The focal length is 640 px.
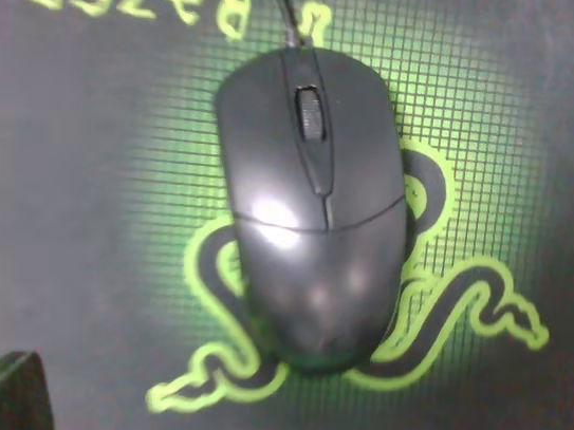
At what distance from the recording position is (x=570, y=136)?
236mm

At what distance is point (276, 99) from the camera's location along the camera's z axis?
0.680 ft

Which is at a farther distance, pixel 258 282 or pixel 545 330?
pixel 545 330

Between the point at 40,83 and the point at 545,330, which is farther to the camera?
the point at 545,330

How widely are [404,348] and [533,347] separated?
5.0 centimetres

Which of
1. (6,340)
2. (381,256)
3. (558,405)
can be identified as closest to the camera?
(381,256)

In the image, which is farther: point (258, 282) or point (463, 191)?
point (463, 191)

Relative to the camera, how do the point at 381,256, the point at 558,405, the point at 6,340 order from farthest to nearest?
the point at 558,405 > the point at 6,340 > the point at 381,256

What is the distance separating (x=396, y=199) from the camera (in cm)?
20.4

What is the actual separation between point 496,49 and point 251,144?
98mm

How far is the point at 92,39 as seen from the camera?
220 millimetres

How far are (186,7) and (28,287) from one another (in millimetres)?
111

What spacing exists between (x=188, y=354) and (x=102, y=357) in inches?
1.19

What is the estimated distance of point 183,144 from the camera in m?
0.226

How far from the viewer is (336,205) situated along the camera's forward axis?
0.650 feet

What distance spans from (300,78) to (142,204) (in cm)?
7.0

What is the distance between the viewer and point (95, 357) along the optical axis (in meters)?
0.228

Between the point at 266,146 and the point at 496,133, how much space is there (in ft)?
0.289

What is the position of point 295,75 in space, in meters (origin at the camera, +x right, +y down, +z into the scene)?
(0.003, -0.046, 0.211)

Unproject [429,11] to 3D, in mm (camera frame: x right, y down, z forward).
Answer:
(50, -72, 229)

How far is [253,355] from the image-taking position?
23.5 cm

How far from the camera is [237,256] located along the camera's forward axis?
21.0 cm

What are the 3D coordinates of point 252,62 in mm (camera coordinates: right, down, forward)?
(-11, -50, 213)
